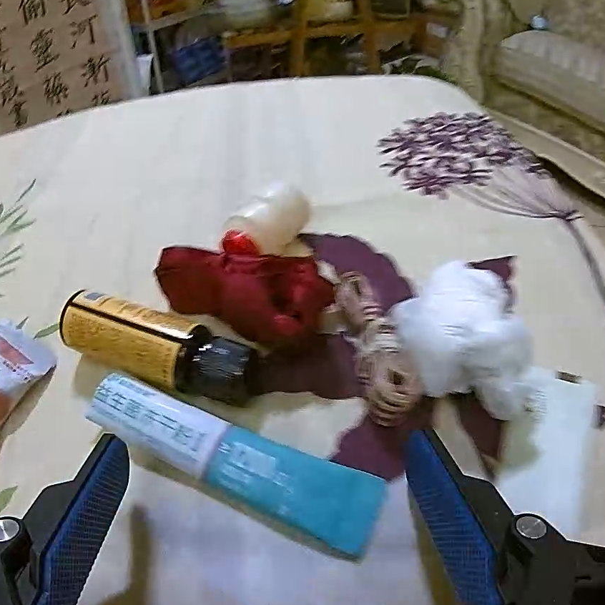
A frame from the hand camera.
Q1. How wide must the gripper open to fit around the red cloth? No need to be exact. Say it as you would aloud.
A1. one inch

Q2. Next, the distance between the black cap @ (222, 370) and the red cloth @ (269, 299). No need to be exact. Say it as you would aloud.
A2. one inch

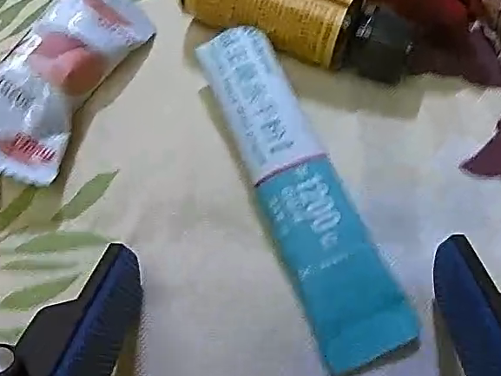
Q3. Next, the distance between the black cap @ (382, 38) and the red-and-white wrapper @ (16, 120). No need to be exact. Say it as you would aloud.
A3. four inches

